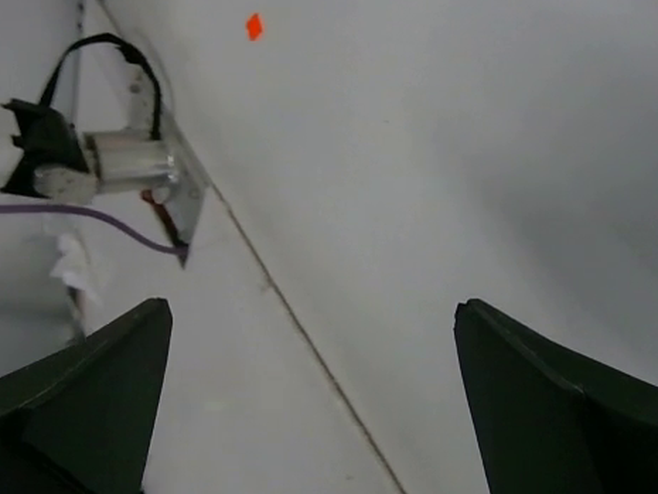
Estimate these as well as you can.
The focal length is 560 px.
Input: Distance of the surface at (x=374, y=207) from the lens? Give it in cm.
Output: Estimated at 35.9 centimeters.
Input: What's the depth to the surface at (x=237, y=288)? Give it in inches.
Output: I'd estimate 20.6 inches.
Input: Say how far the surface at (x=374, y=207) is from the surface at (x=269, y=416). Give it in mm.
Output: Around 251 millimeters.
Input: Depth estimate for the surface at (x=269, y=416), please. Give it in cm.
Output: 51.2 centimeters, roughly.
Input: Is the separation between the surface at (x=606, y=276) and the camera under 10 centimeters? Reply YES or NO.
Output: NO
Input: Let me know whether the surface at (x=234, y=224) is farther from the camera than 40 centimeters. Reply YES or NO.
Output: YES
